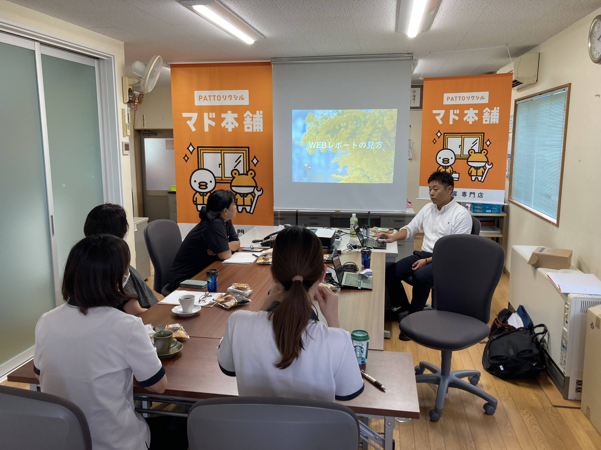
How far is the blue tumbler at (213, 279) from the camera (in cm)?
254.3
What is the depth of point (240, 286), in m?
2.58
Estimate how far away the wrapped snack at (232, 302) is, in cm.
238.1
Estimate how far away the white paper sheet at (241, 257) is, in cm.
335.2
